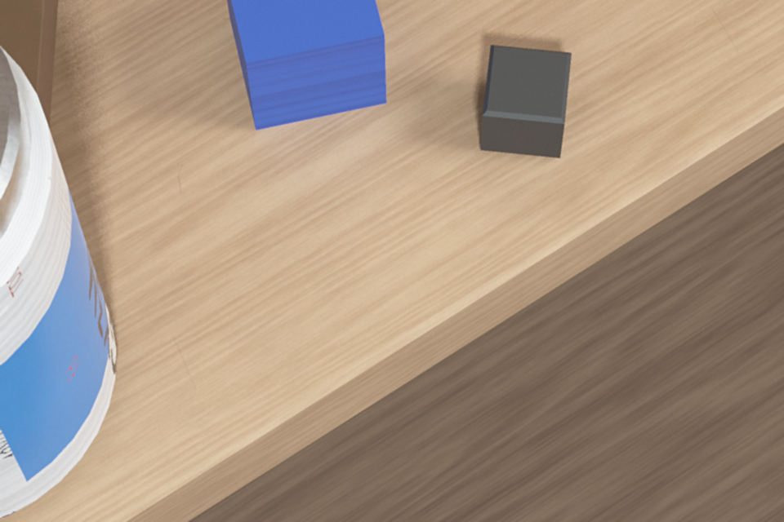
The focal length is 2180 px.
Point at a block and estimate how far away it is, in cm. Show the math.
Pixel: (525, 101)
Endpoints: (520, 153), (530, 49)
Size in pixels = sqrt((530 - 520)^2 + (153 - 49)^2) = 104 px
Actual size: about 2.8 cm
Depth = focal length * actual size / size in pixels = 2180 * 2.8 / 104 = 58.7 cm
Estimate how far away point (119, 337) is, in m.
0.56
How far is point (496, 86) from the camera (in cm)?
56.1
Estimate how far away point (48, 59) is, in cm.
58.1
